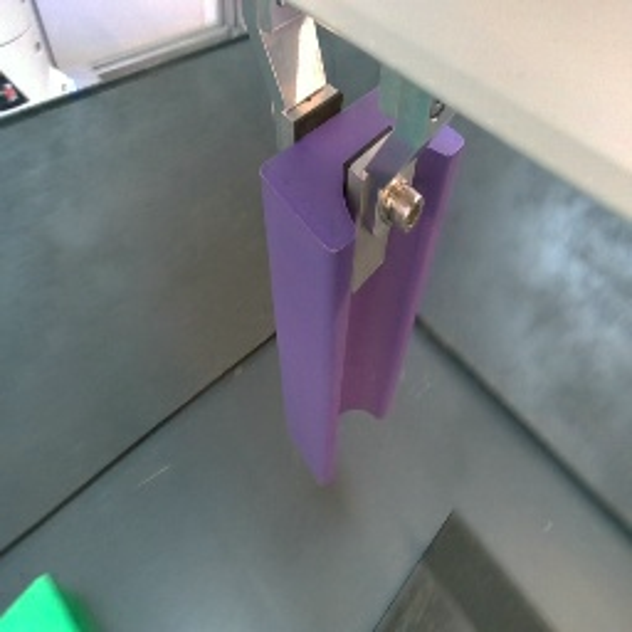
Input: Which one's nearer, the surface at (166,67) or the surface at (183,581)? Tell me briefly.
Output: The surface at (183,581) is in front.
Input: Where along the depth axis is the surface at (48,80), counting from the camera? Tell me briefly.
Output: About 421 millimeters from the camera.
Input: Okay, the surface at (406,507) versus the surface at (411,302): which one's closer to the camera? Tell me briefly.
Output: Going with the surface at (411,302).
